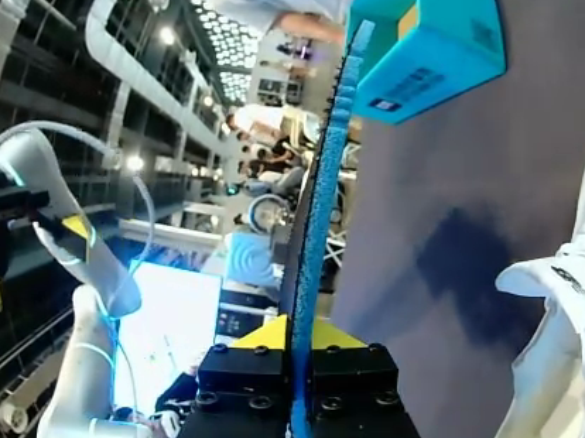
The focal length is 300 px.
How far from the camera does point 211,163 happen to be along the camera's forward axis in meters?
7.797

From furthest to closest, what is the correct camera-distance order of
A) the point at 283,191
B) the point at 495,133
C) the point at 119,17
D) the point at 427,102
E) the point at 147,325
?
1. the point at 119,17
2. the point at 283,191
3. the point at 147,325
4. the point at 427,102
5. the point at 495,133

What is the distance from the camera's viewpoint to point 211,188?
7625 millimetres

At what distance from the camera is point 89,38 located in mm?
3835

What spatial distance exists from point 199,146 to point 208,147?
0.964 ft

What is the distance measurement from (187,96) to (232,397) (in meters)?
8.838

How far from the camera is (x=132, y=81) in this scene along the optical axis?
5.556 m

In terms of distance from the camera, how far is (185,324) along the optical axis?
1.714 m

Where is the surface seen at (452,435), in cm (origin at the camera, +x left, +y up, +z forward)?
(-20.5, -28.6, 26.8)

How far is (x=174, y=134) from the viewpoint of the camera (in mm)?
7557

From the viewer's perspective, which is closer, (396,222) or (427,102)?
(427,102)

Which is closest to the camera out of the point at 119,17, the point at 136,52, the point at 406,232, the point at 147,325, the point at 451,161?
the point at 451,161

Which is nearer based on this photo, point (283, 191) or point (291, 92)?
point (283, 191)

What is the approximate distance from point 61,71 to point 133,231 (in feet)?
13.207

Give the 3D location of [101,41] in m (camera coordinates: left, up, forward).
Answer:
(3.795, 3.415, 4.154)

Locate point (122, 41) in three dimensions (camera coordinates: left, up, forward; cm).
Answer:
(374.4, 379.8, 483.2)

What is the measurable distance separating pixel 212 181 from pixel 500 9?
7.840 m

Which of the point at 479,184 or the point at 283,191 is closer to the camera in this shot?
the point at 479,184

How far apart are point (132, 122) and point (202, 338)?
253.89 inches

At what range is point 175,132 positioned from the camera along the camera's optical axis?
297.12 inches

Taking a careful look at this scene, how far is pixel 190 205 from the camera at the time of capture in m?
7.340

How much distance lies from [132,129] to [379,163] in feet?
23.671

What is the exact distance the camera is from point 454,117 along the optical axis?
0.399m
